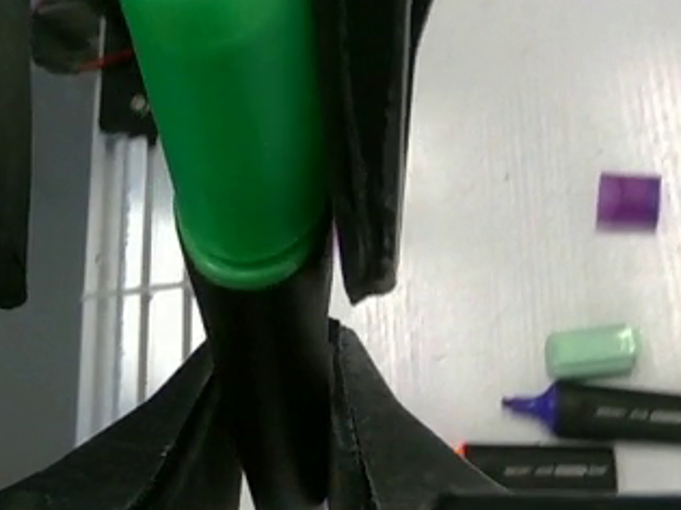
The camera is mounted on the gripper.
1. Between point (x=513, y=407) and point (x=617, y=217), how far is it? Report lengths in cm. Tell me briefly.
Around 11.2 cm.
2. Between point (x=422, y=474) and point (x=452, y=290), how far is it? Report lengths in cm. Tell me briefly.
Around 39.0 cm.
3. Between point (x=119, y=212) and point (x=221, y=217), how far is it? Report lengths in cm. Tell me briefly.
Around 48.7 cm.
